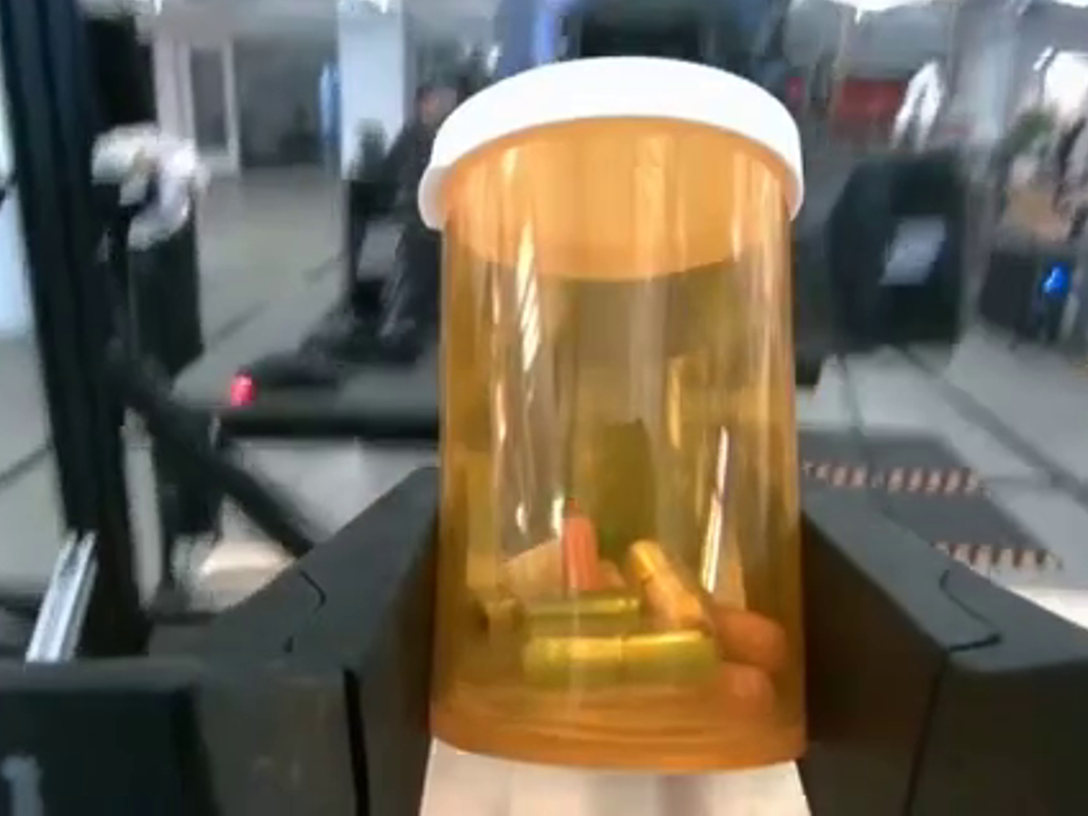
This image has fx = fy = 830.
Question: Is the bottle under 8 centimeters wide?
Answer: yep

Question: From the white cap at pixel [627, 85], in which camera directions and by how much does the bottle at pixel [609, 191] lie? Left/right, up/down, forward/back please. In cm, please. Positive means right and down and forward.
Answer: [-0.2, +1.2, -0.2]

